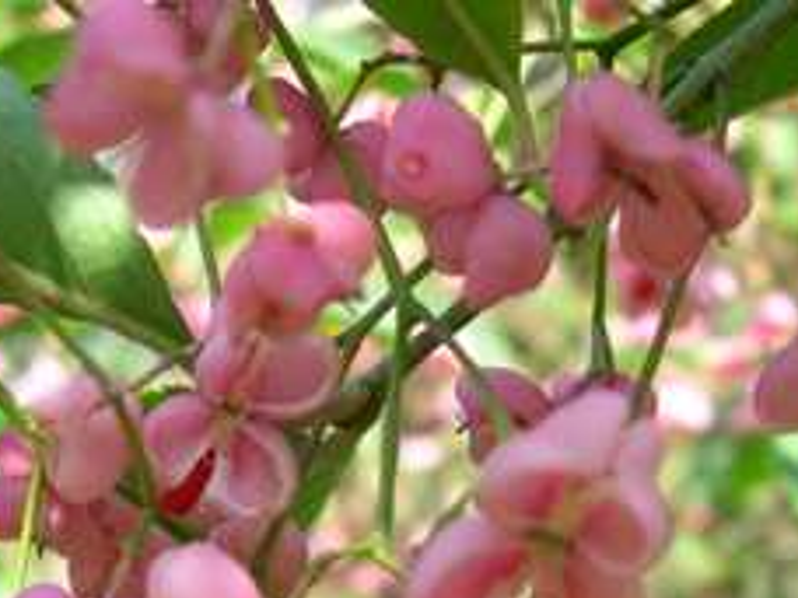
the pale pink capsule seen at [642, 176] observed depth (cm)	16.8
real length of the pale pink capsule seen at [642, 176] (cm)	1.2
